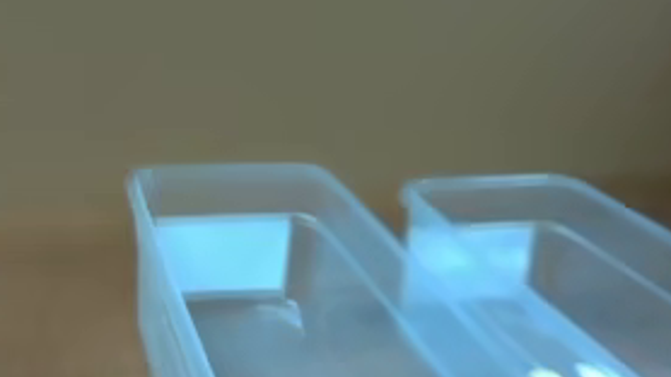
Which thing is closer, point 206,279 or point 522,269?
point 206,279

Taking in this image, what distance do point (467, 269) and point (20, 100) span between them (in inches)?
13.72

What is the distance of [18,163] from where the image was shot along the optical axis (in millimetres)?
592

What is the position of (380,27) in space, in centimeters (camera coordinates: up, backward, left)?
(13.6, -68.4, -3.4)

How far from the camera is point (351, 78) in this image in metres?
0.693

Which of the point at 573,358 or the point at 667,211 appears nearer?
the point at 573,358

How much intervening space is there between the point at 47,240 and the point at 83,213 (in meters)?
0.055

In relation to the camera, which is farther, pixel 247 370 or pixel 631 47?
pixel 631 47

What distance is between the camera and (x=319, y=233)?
508mm

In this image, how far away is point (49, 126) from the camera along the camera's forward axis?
59.1 centimetres

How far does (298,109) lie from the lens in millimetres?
682

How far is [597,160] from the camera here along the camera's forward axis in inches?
33.42

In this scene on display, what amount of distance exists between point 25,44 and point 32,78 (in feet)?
0.089

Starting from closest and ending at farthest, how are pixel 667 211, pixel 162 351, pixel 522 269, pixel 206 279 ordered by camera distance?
pixel 162 351, pixel 206 279, pixel 522 269, pixel 667 211

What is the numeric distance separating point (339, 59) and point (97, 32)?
0.682ft

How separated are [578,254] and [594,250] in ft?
0.050

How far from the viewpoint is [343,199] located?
47.4cm

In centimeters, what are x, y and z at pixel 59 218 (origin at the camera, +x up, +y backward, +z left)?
(-2.4, -59.8, 22.0)

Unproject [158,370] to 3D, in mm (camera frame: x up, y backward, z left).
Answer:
(-102, -427, 98)

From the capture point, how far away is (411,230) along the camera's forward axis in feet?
1.638

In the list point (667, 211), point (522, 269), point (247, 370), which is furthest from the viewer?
point (667, 211)

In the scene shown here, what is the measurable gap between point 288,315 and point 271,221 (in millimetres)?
65

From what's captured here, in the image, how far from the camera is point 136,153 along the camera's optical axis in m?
0.633
